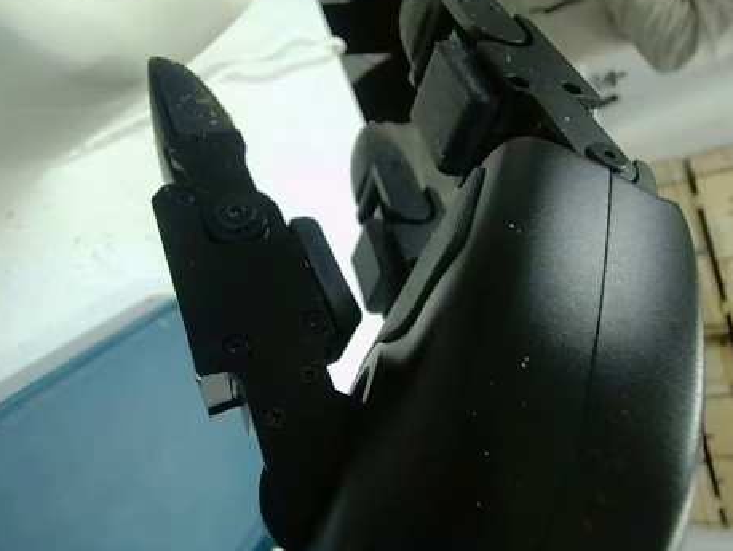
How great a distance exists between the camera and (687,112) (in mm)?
2855

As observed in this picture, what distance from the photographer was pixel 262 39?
0.402 m

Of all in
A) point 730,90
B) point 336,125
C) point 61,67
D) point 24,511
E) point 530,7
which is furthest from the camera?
point 730,90

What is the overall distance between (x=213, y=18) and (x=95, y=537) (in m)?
0.231

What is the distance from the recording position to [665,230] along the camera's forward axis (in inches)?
2.96

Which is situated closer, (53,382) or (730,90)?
(53,382)

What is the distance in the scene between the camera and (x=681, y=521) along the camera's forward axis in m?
0.056

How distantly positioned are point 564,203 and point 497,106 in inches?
1.29

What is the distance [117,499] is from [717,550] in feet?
13.613

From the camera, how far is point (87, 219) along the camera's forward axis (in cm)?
25.3

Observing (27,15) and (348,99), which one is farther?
(348,99)

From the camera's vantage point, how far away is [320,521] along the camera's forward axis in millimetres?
66

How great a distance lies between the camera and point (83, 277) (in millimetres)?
247

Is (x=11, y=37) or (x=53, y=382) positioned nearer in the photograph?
(x=11, y=37)

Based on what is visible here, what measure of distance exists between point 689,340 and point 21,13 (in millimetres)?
131

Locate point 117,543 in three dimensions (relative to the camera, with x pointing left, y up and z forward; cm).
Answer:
(11.9, -12.8, 23.2)

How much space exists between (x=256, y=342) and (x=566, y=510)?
4.7cm

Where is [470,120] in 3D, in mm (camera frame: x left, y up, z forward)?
(-21, 32, 96)

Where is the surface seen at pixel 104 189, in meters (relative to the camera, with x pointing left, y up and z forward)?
(0.147, 0.048, 0.264)

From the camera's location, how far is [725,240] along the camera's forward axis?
2748mm

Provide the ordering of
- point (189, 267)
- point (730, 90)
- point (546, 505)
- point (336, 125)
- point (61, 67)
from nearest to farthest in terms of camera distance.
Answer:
point (546, 505) < point (189, 267) < point (61, 67) < point (336, 125) < point (730, 90)

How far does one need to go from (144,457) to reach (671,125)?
3.456 meters

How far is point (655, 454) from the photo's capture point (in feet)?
0.190
